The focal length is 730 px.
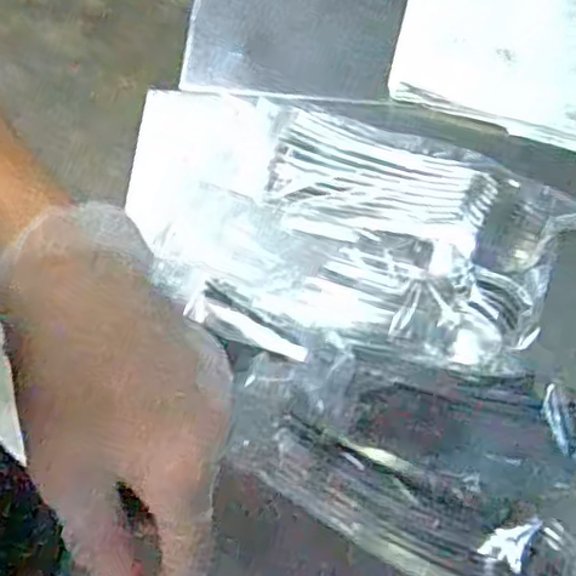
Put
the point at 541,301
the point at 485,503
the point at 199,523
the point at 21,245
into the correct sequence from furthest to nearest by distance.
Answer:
1. the point at 541,301
2. the point at 485,503
3. the point at 199,523
4. the point at 21,245

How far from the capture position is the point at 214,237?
0.518 m

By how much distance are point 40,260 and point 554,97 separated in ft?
1.455

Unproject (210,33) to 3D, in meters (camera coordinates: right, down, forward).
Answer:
(-0.065, -0.213, 0.599)

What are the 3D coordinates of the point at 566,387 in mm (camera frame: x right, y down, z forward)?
(178, 63, 473)

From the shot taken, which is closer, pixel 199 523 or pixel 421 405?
pixel 199 523

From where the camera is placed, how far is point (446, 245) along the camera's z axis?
20.05 inches

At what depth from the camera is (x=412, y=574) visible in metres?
0.448

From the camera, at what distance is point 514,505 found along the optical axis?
0.444 meters

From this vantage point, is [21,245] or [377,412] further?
[377,412]

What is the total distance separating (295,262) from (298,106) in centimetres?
13.3

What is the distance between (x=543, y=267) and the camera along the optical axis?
50.2cm

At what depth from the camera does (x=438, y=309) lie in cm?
49.3

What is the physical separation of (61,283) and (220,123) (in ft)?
1.025

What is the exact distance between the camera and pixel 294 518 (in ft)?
1.511

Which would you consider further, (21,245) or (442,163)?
(442,163)

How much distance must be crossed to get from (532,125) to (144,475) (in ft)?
1.351

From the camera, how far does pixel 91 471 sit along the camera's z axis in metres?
0.282

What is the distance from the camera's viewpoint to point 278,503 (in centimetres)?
46.2

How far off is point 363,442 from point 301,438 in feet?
0.125

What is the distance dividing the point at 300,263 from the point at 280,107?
0.437 ft

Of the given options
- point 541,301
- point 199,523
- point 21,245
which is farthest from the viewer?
point 541,301

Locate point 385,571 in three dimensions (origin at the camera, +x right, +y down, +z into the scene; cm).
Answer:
(5.8, 16.7, 45.2)
